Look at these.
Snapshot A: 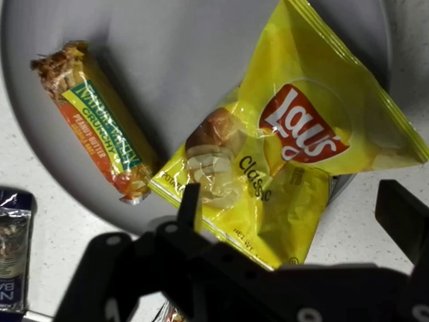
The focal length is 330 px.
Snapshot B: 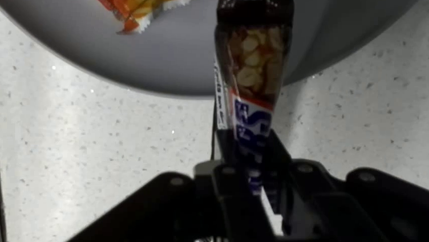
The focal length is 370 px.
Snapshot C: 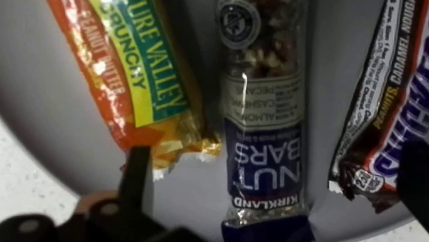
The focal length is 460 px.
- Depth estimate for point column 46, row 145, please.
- 20.3 cm
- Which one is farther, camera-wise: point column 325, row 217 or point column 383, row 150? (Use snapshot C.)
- point column 325, row 217
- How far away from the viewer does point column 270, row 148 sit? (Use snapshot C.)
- 20.2 cm
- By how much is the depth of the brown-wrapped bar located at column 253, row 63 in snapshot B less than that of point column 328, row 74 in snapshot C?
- 7.5 cm
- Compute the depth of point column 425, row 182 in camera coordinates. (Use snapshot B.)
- 26.2 cm
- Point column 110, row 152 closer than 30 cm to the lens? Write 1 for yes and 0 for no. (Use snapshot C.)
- 1
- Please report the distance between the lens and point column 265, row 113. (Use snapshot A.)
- 19.7 cm
